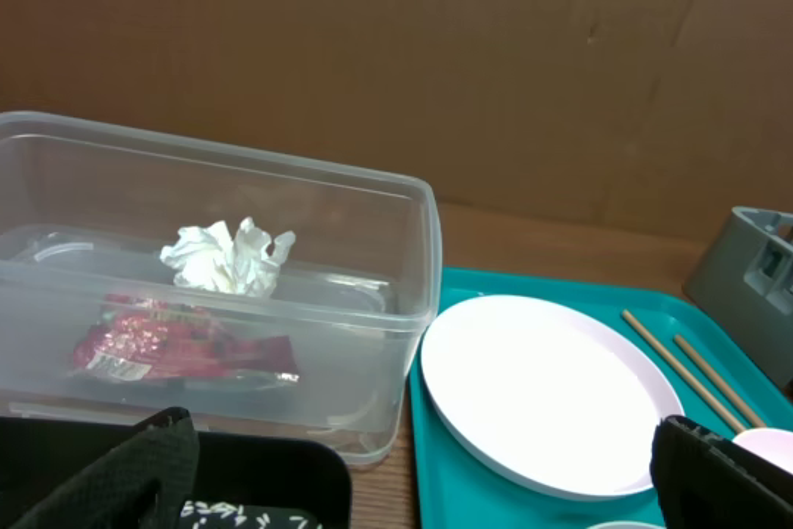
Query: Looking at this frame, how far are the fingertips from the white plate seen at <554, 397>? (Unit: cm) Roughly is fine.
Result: 27 centimetres
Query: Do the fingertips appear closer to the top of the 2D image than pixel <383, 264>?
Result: no
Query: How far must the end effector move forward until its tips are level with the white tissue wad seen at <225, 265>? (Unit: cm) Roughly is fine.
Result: 23 centimetres
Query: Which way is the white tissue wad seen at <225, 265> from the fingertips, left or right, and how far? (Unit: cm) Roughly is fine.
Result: 14 centimetres to the left
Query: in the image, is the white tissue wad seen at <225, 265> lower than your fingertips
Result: no
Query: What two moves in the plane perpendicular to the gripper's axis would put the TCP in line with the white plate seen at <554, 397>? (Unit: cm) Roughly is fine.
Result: 9 centimetres to the right; 16 centimetres down
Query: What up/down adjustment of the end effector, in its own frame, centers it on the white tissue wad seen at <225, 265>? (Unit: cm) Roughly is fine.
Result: 7 centimetres down
